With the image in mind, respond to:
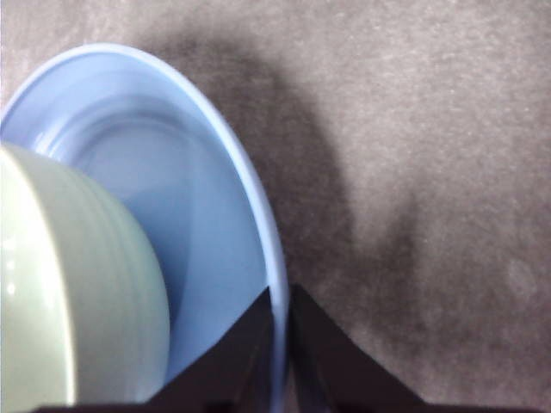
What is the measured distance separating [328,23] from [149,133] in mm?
84

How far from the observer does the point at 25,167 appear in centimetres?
11.1

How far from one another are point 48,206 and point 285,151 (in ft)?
0.24

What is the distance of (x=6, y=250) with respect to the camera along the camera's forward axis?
5.89 inches

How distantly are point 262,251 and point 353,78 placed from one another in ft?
0.21

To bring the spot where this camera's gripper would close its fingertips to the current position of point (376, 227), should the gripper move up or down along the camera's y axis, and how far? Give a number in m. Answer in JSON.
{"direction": "up", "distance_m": 0.023}

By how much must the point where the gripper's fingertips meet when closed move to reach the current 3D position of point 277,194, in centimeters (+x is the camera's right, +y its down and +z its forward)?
(-0.3, -3.3, 1.4)

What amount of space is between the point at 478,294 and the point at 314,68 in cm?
8.7

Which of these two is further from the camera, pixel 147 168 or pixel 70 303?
pixel 147 168

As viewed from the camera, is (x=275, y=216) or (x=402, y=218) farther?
(x=275, y=216)

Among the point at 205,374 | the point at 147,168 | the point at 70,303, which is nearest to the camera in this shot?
the point at 205,374

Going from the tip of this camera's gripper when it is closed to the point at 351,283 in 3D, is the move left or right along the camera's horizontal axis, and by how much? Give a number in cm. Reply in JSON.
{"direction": "right", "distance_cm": 2.1}

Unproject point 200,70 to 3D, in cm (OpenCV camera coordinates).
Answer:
(-3.4, -5.6, 16.2)

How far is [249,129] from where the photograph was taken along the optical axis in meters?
0.15

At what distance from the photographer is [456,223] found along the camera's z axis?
0.11m

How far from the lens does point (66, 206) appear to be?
112mm

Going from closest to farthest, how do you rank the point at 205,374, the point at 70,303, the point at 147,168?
the point at 205,374 < the point at 70,303 < the point at 147,168

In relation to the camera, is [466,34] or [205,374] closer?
[205,374]

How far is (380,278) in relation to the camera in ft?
0.38

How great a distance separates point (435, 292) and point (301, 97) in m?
0.08

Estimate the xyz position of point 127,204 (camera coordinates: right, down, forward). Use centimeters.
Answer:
(-6.9, 0.0, 17.4)

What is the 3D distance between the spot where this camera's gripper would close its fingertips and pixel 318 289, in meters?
0.01

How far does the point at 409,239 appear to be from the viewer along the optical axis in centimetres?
11.2

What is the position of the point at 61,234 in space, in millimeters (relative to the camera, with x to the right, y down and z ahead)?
(-60, 8, 105)

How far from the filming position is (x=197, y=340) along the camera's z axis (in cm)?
14.9

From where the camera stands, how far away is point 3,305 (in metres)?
0.15

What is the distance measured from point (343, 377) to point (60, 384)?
0.388ft
